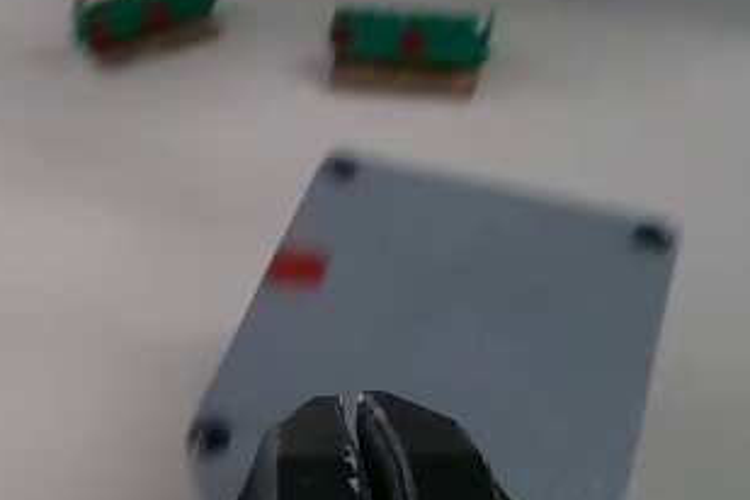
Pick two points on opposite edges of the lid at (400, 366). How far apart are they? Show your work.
Physical size ≈ 7.1 cm
Opposite edges: (236, 333), (645, 416)
Size in pixels = √((645 - 236)² + (416 - 333)²) = 417 px
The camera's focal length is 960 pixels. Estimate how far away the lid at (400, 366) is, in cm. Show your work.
Depth = focal length · physical size / size in pixels = 960 · 7.1 / 417 = 16.3 cm
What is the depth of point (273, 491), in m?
0.073
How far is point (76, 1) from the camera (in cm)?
33.5
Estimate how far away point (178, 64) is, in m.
0.313
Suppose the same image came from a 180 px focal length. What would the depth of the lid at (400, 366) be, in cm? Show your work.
Depth = focal length · physical size / size in pixels = 180 · 7.1 / 417 = 3.1 cm
